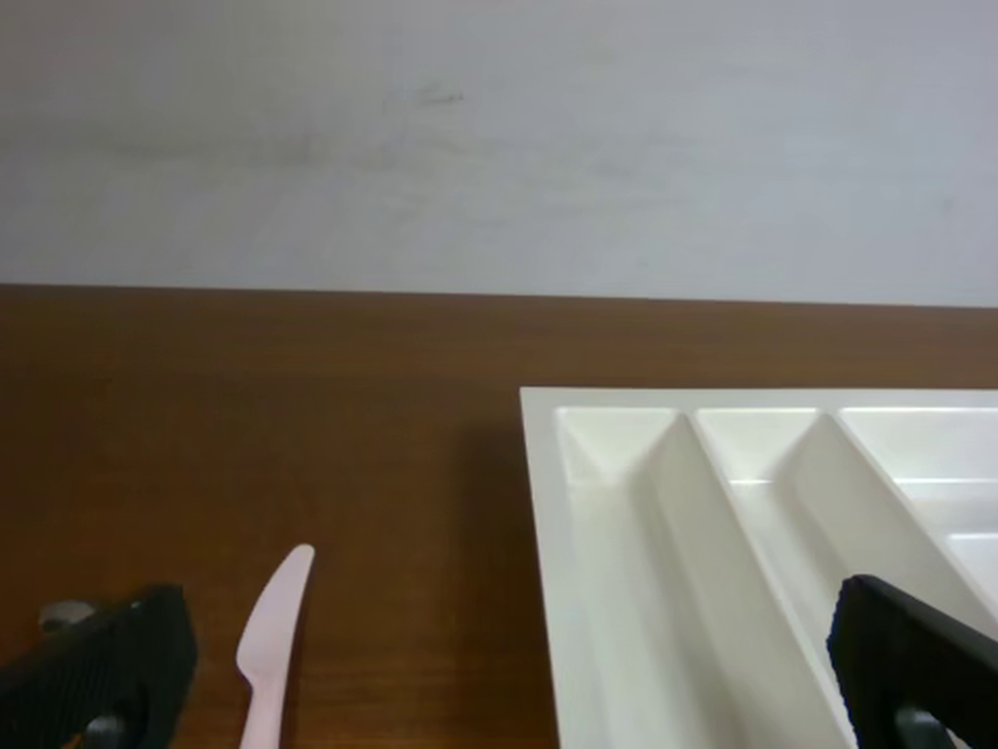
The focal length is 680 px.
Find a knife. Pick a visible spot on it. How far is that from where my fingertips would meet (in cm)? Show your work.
Where the fingertips would meet: pixel (511, 615), depth ≈ 9.5 cm
Knife: pixel (273, 623), depth ≈ 29.0 cm
Forward = object depth - fingertip depth = 29.0 - 9.5 = 19.5 cm
Right of the fingertips ≈ -10.5 cm
Down from the fingertips ≈ 7.3 cm
Distance = √(forward² + right² + down²) = √(19.5² + (-10.5)² + 7.3²) = 23.3 cm
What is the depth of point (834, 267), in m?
0.62
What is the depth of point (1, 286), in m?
0.58
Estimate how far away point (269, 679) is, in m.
0.27
